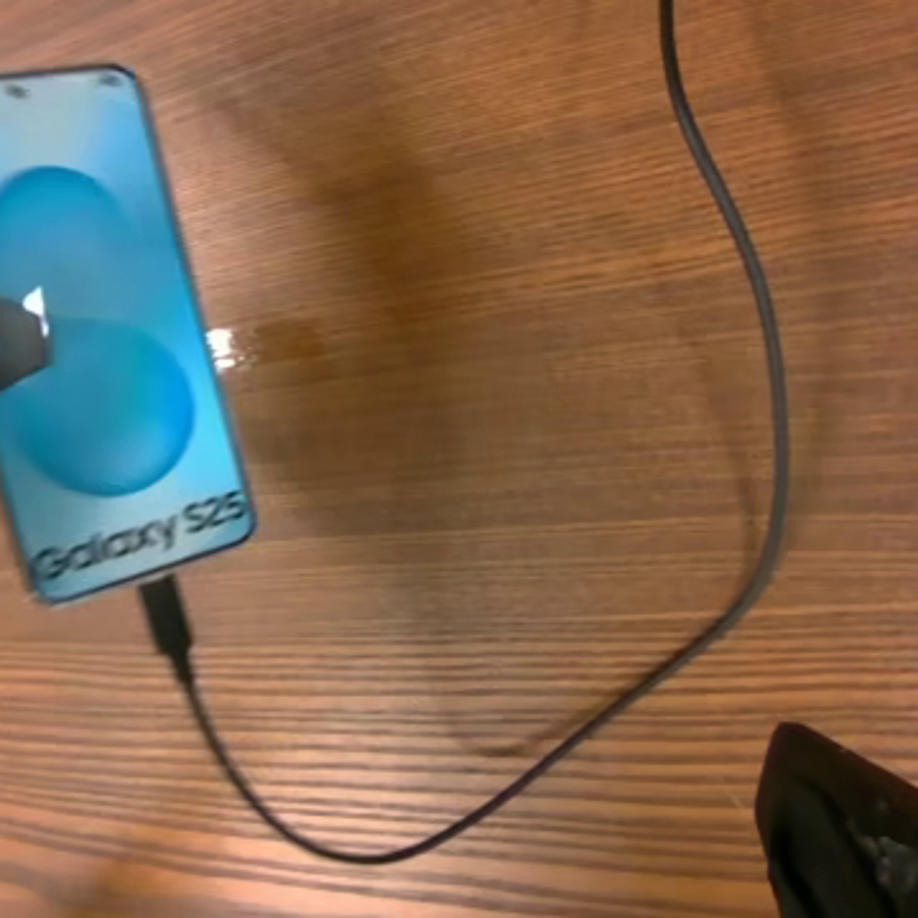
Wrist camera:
How far must I push the gripper forward so the fingertips line up with the phone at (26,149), in inches?
6.4 inches
Would you say the end effector should go up or down, in its camera view, to point directly at the phone?
up
Give me the side offset to the phone, measured from the fingertips. (in inches)
left: 3.7 inches
